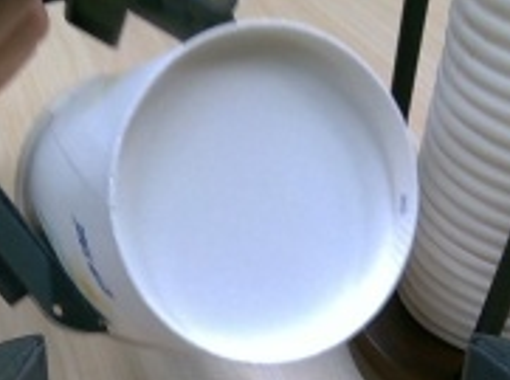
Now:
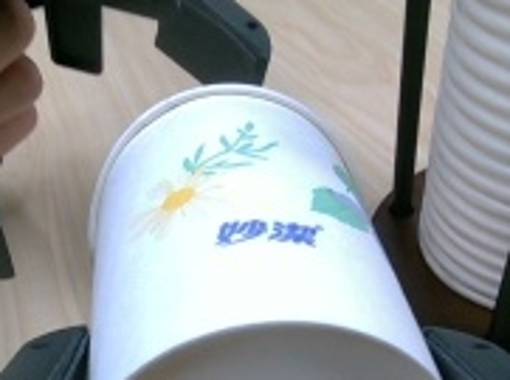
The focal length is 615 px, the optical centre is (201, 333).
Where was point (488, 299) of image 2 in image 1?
[459, 340]
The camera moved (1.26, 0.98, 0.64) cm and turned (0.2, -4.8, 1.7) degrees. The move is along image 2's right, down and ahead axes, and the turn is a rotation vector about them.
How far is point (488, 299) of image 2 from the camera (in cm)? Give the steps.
Same point in image 1: (459, 340)
Lens distortion: small
With the camera's turn undone = (459, 340) rotated by (-0.2, 4.8, -1.7) degrees = (522, 334)
Disparity in y = 334 − 299 = 35 px
Pixels from centre = 334 − 333 = 1 px
Depth = (focal length × move down − pixels from centre × move ahead) / disparity = (615 × 0.98 − 1 × 0.64) / 35 = (602.7 − 0.64) / 35 = 602.06 / 35 = 17.2 cm
